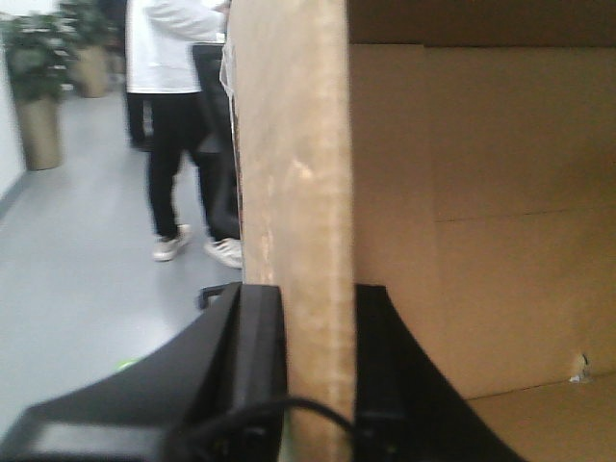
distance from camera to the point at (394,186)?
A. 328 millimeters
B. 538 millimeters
A
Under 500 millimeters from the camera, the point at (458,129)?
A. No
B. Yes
B
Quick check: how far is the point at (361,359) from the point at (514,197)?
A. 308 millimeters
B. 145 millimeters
A
